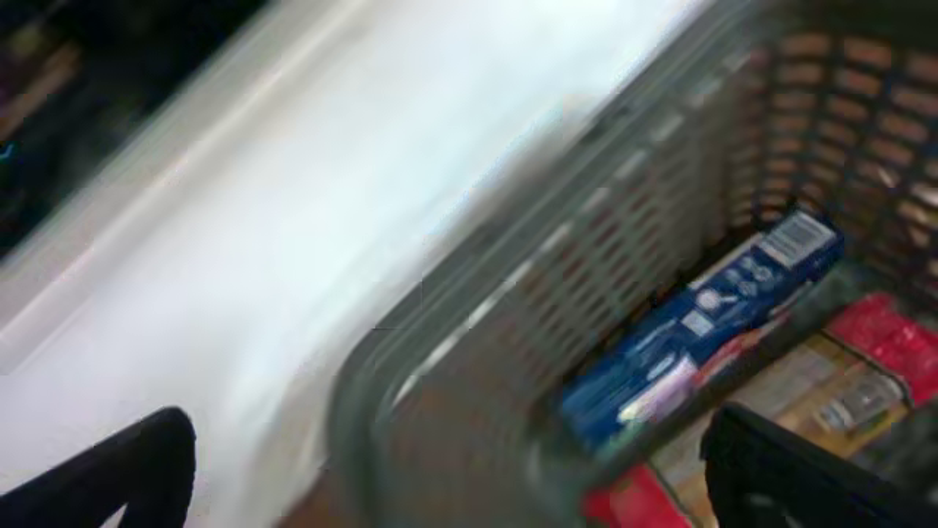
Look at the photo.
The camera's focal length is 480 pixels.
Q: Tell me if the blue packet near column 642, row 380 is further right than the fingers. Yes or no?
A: Yes.
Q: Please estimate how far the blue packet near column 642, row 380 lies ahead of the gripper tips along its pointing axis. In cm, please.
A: 24.1
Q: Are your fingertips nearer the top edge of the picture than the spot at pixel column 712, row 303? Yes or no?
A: No.
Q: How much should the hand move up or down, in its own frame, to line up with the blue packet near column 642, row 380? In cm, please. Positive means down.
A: 18.7
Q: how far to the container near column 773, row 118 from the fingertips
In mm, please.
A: 373
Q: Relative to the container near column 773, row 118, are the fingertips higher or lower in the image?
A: Lower.
